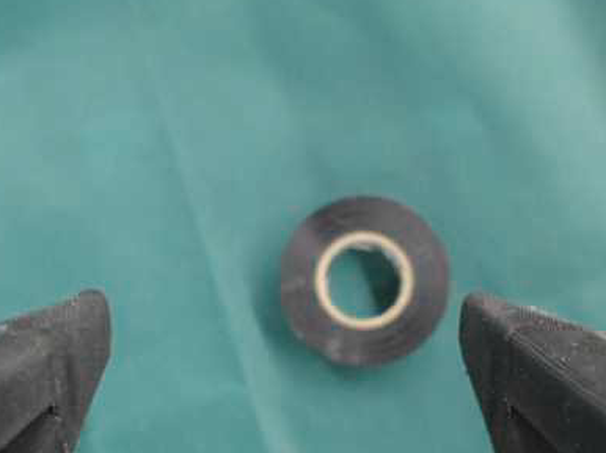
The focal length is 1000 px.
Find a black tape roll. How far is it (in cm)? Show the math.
Position in the image: (380, 224)
Opposite edges: (365, 196), (365, 364)
Apparent size = 364 - 196 = 168 px
True size ≈ 6.6 cm
Distance from the camera = focal length × true size / apparent size = 1000 × 6.6 / 168 = 39.3 cm
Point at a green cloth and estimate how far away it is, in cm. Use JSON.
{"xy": [153, 83], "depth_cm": 42.6}
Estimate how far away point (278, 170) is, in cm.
41.8
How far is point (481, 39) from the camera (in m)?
0.417
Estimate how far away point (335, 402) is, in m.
0.407
